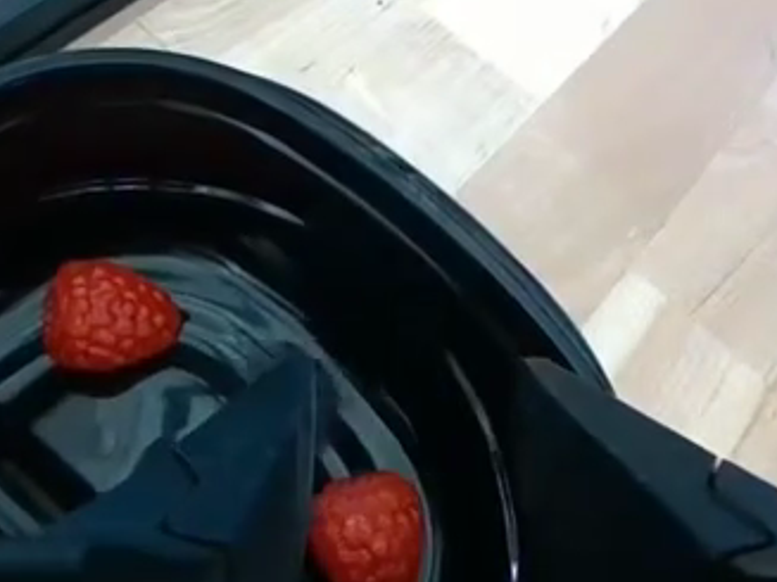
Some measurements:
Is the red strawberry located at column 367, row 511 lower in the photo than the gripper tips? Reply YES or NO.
YES
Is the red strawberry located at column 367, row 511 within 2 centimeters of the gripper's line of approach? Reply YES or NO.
NO
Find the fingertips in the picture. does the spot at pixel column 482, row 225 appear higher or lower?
higher
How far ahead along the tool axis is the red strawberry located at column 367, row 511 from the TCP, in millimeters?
24
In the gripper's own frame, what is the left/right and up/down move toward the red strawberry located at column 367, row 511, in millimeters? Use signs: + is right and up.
-3, -39
